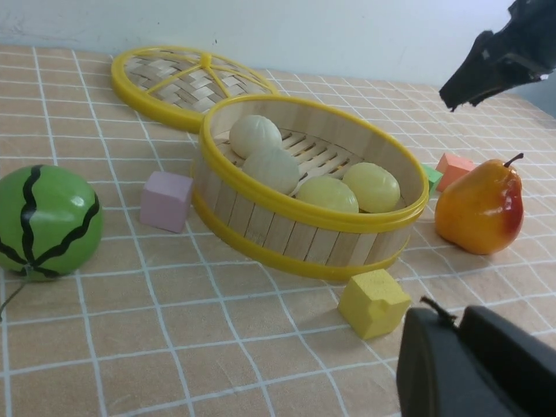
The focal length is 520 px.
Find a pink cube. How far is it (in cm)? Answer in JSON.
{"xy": [167, 189], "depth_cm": 42.4}
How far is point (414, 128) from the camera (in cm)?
78.8
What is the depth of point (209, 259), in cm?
42.2
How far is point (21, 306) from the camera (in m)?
0.34
